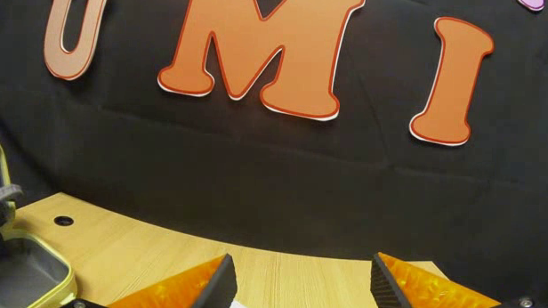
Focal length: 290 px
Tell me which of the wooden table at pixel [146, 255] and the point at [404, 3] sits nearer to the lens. point at [404, 3]
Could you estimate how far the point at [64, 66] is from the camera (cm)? 53.3
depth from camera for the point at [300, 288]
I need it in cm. 55.4
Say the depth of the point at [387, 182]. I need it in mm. 586
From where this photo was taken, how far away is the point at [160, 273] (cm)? 51.7
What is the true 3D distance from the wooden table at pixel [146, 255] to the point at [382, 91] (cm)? 65.3
